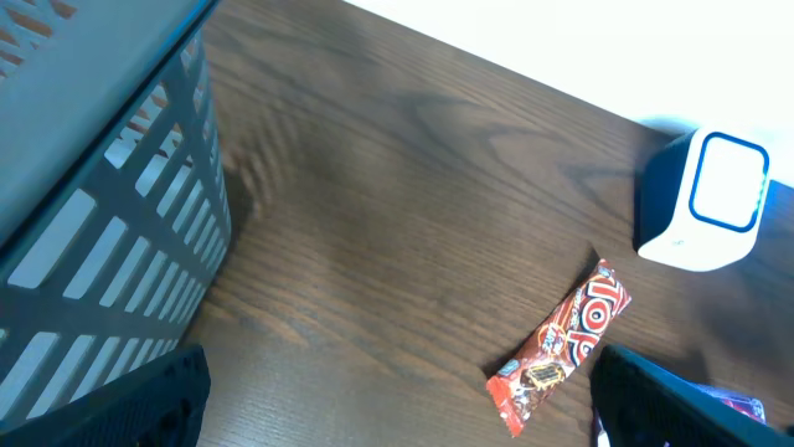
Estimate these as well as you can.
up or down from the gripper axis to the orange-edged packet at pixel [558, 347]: down
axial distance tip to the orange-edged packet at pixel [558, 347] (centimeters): 19
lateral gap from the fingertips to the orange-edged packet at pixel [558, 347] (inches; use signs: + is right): 5
